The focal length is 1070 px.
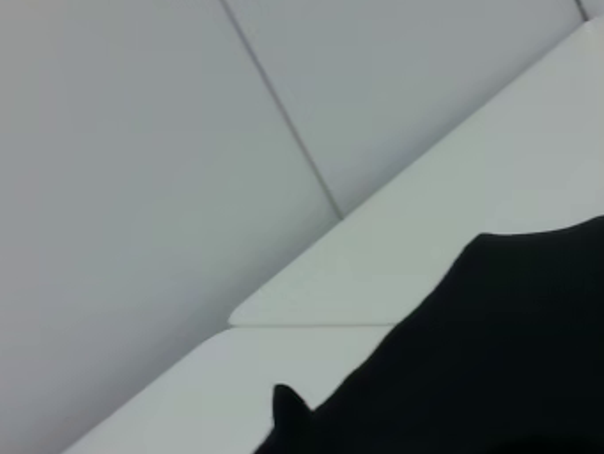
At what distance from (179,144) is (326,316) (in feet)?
0.793

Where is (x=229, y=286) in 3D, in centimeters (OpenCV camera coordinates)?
(-6.7, 5.4, 98.0)

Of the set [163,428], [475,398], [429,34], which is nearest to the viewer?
[475,398]

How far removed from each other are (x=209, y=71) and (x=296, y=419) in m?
0.443

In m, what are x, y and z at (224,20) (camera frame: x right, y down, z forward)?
(-0.071, -0.188, 0.975)

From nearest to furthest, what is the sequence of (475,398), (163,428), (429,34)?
(475,398) < (163,428) < (429,34)

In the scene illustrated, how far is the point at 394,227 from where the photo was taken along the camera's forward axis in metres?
0.916

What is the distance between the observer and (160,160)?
0.943m

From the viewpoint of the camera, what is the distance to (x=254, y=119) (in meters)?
0.993

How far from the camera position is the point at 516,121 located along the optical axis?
101.6cm

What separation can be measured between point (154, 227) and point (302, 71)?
21.2 cm

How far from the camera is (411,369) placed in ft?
2.006

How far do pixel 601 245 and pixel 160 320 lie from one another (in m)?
0.439

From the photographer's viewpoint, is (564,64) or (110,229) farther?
(564,64)

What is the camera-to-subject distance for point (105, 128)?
0.916 m

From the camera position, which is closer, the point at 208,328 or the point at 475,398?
the point at 475,398

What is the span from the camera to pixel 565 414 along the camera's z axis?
1.638ft

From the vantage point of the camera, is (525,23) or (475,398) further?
(525,23)

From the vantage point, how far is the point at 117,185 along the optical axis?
36.33 inches

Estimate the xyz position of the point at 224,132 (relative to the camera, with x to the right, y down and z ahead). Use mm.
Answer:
(-71, -87, 976)

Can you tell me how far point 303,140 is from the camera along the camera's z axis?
1023 mm

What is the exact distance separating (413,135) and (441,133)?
3.7cm

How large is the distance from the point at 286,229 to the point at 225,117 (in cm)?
12.1
